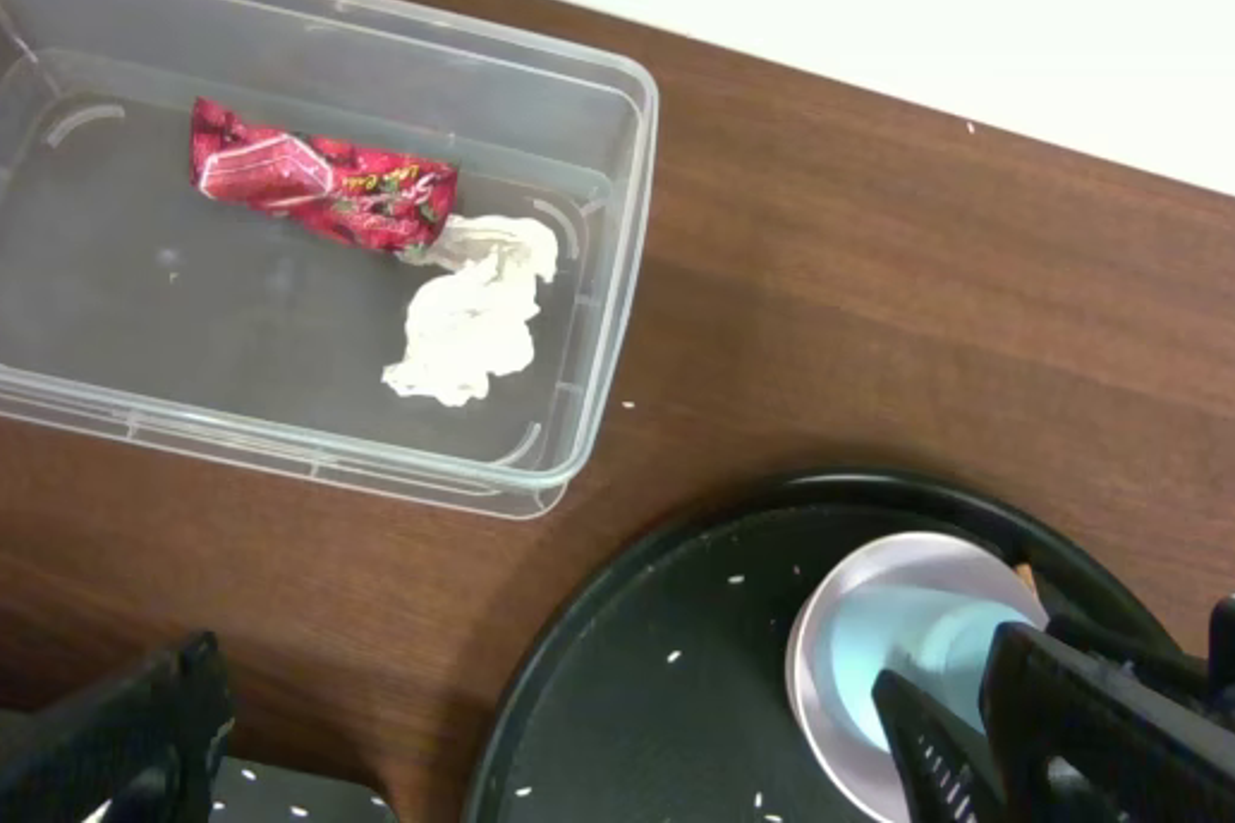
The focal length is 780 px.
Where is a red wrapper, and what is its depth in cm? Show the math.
Pixel: (374, 197)
Edge pixels: (192, 149), (447, 217)
Apparent span = sqrt((447 - 192)**2 + (217 - 149)**2) = 264 px
Physical span ~ 13.3 cm
Depth = focal length * physical span / apparent span = 780 * 13.3 / 264 = 39.3 cm
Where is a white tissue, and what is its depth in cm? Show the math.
Pixel: (496, 250)
Edge pixels: (453, 404), (489, 216)
Apparent span = sqrt((489 - 453)**2 + (404 - 216)**2) = 191 px
Physical span ~ 9.4 cm
Depth = focal length * physical span / apparent span = 780 * 9.4 / 191 = 38.4 cm
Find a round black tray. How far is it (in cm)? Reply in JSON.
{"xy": [645, 728], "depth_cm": 34.7}
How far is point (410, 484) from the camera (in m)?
0.37
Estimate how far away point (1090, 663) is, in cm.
7.9
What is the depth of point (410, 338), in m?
0.36
